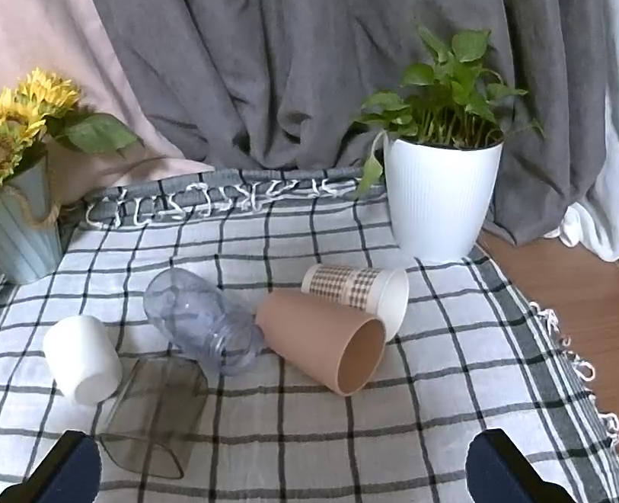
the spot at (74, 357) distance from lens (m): 0.380
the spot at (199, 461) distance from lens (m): 0.353
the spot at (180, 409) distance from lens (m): 0.399
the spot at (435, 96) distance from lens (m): 0.485
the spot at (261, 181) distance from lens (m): 0.693
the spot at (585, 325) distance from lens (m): 0.468
